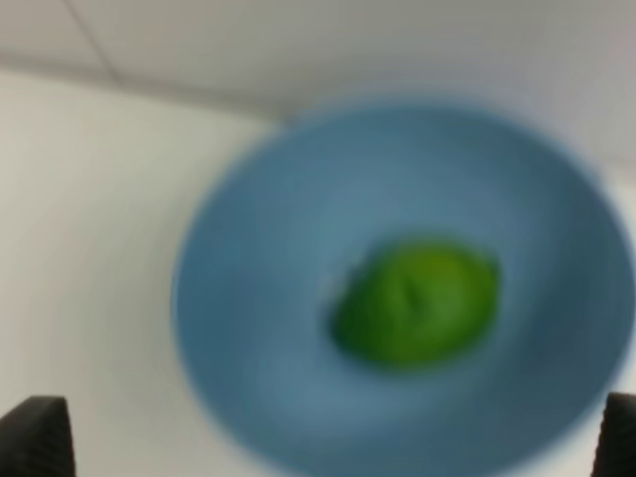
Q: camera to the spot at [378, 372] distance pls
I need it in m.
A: That's 0.395 metres.
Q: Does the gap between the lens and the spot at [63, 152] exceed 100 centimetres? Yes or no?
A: no
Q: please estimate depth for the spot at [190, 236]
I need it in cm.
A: 36.5 centimetres, roughly.
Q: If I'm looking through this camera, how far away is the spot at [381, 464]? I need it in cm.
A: Its depth is about 33.9 centimetres.
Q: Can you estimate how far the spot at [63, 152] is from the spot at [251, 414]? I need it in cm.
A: Around 24.1 centimetres.
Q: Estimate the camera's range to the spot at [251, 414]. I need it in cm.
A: 35.4 centimetres, roughly.
